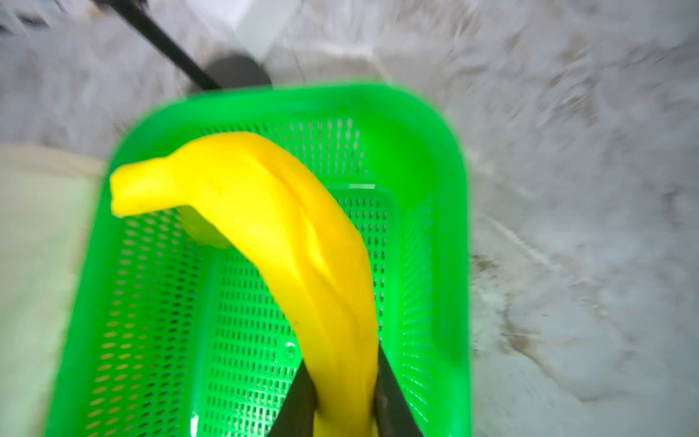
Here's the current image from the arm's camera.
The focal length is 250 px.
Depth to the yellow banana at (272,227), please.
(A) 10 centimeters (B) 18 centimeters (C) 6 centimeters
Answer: C
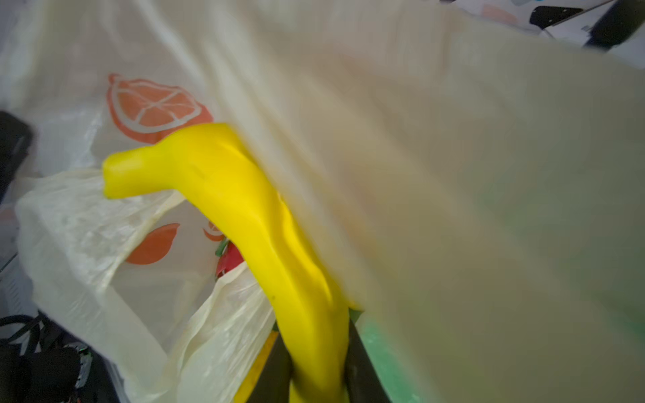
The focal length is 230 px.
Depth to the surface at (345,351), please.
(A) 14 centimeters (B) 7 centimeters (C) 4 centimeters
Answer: B
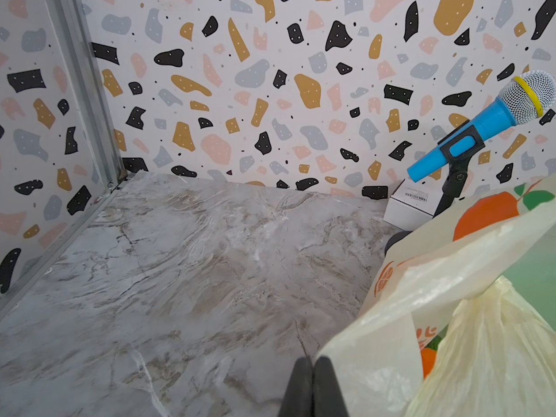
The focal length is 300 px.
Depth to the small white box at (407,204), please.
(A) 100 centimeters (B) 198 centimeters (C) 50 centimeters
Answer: C
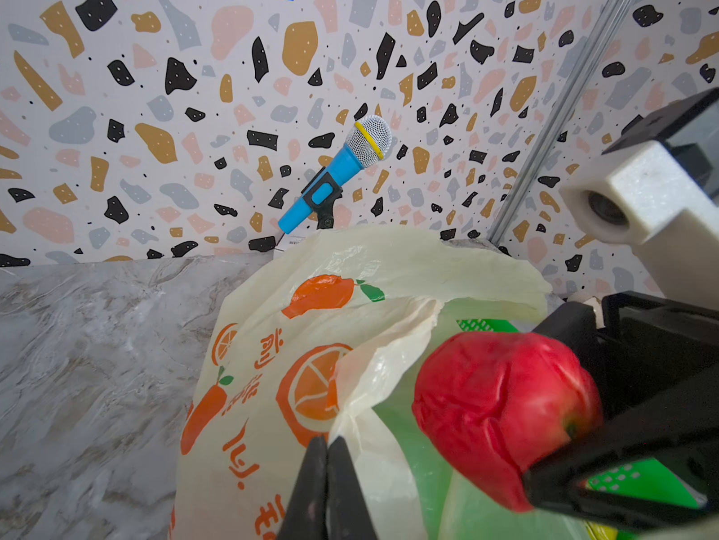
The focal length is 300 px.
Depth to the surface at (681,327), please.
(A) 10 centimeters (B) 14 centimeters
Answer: B
